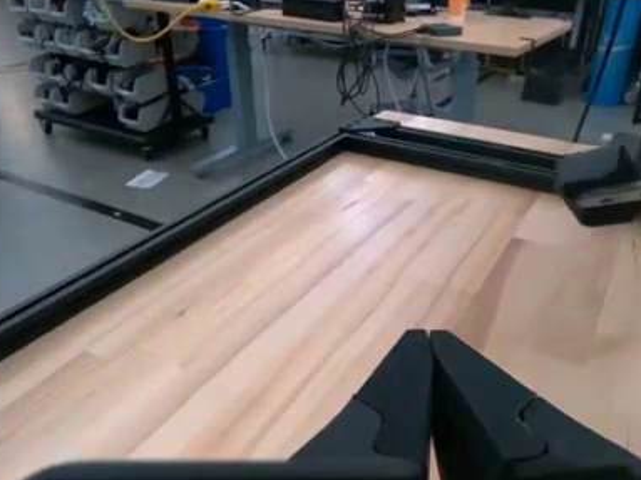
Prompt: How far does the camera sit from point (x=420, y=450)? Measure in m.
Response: 0.060

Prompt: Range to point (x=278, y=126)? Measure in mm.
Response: 3250

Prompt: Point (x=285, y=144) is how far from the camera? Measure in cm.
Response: 301.0

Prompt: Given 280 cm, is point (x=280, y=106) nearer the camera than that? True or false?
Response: False

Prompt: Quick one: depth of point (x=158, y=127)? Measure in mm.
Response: 3036

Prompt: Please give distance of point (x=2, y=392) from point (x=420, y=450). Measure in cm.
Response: 36.3

